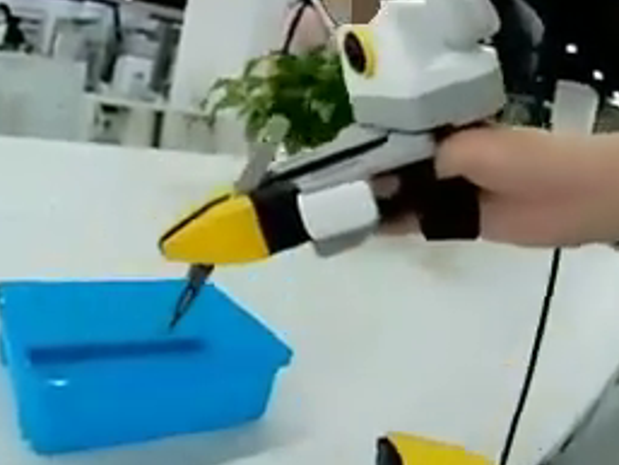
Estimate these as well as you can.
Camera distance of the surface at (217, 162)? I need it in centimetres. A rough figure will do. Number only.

127

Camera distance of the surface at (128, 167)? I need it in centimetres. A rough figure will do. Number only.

99

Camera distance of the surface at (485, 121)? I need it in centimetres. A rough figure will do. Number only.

24

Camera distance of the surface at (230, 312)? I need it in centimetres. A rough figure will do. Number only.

37

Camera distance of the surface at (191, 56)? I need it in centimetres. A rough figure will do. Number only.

350

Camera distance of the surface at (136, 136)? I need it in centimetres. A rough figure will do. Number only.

352

